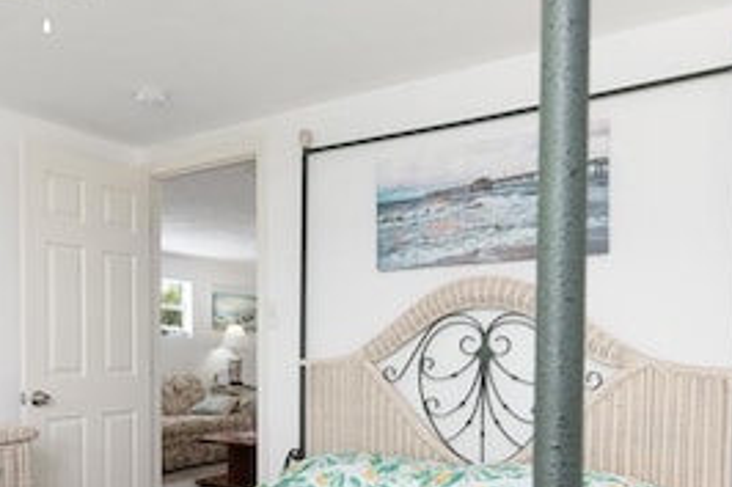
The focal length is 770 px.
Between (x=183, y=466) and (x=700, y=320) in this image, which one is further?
(x=183, y=466)

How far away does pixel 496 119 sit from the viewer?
3.21m

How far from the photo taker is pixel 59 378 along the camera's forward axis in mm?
3500

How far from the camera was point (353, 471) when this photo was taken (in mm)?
2747

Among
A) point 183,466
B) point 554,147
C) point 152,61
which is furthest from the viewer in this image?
point 183,466

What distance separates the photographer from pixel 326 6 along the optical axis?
2.73m

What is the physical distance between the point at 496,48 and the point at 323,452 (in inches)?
70.0

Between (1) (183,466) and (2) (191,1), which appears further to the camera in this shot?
(1) (183,466)

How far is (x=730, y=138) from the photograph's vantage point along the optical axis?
9.12 ft

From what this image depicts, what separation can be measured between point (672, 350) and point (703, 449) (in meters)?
0.35

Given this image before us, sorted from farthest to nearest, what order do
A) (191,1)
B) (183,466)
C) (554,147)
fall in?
(183,466) → (191,1) → (554,147)

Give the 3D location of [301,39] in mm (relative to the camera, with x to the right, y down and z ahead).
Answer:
(-256, -723, 2979)

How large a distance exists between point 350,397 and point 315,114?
4.37ft

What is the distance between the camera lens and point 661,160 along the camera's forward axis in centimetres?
288

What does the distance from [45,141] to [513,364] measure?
2.43 m

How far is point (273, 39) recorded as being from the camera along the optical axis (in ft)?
9.72

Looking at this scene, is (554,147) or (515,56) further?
(515,56)

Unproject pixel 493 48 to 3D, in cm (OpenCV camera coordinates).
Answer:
(46, -71, 316)

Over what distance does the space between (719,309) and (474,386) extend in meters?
0.90

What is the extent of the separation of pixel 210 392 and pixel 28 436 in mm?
5983

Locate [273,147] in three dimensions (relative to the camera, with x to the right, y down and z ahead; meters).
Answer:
(-0.46, -0.44, 3.81)

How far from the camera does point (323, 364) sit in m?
3.38

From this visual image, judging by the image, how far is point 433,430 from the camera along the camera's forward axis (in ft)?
10.1
